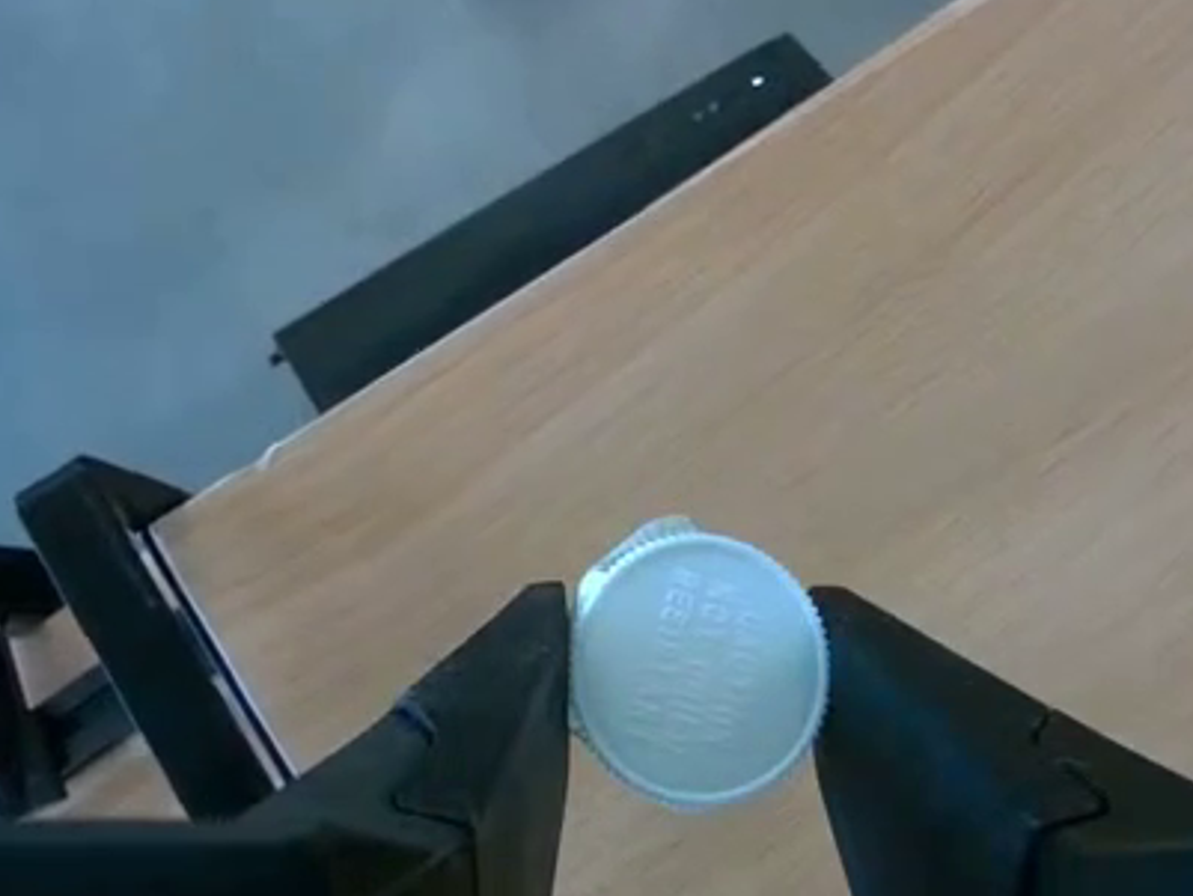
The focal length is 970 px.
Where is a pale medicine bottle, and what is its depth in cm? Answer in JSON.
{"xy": [697, 671], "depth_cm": 9.2}
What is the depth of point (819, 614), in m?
0.096
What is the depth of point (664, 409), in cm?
16.2
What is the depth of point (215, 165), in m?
1.011
